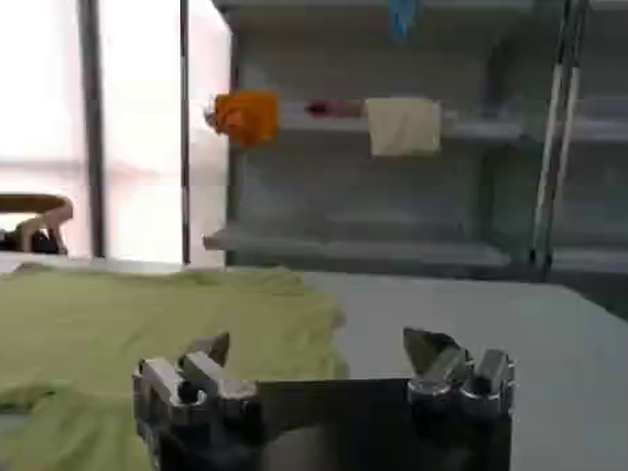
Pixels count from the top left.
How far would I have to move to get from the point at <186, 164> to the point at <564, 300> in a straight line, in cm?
94.9

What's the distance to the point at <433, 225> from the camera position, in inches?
64.0

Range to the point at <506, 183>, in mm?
1540

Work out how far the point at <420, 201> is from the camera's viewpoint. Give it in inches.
64.1

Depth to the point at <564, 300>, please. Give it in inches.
26.8

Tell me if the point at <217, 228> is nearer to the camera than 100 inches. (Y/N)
Y

